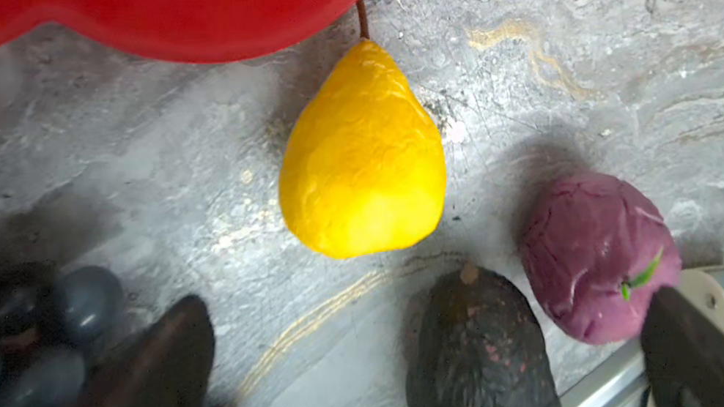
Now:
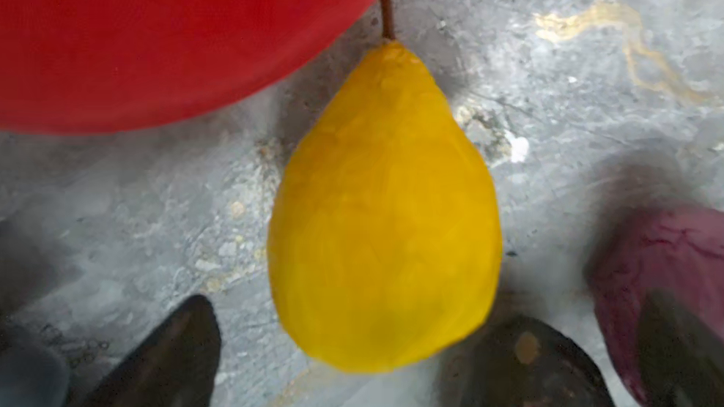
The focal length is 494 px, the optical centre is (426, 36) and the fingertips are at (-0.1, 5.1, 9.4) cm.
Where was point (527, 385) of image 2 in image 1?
[470, 298]
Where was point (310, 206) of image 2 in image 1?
[317, 139]
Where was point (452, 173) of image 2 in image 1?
[411, 118]
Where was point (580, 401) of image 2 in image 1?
[509, 307]
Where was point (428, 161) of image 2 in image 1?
[396, 109]
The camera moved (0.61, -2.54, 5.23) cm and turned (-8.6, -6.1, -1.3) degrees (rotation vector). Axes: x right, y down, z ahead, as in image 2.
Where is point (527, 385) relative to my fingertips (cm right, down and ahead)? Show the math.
In image 1: (470, 298)
Lens distortion: small
Without the rotation = (470, 298) rotated by (8.6, 6.1, 1.3) degrees = (514, 214)
Shift in y = 214 - 385 = -171 px
Pixels from centre = 214 - 36 = 178 px
Depth = (focal length * move down - pixels from centre * move ahead) / shift = (494 * (-2.54) - 178 * 5.23) / (-171) = (-1254.76 - 930.94) / (-171) = -2185.7 / (-171) = 12.8 cm
Right of the camera ≈ 2.6 cm
Down from the camera ≈ 8.5 cm
From the fingertips = (right, down, depth) - fingertips = (2.6, 8.5, 12.8) - (-0.1, 5.1, 9.4) = (2.7, 3.4, 3.4) cm
Between the fingers? no
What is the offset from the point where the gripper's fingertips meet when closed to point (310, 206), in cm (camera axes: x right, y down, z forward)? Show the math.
In image 1: (317, 139)
Lens distortion: small
Without the rotation = (317, 139) rotated by (8.6, 6.1, 1.3) degrees = (371, 60)
Shift in y = 60 - 206 = -146 px
Pixels from centre = 60 - 36 = 24 px
Depth = (focal length * move down - pixels from centre * move ahead) / shift = (494 * (-2.54) - 24 * 5.23) / (-146) = (-1254.76 - 125.52) / (-146) = -1380.28 / (-146) = 9.5 cm
Right of the camera ≈ -2.2 cm
Down from the camera ≈ 3.0 cm
From the fingertips = (right, down, depth) - fingertips = (-2.2, 3.0, 9.5) - (-0.1, 5.1, 9.4) = (-2.1, -2.1, 0.1) cm
Between the fingers? no
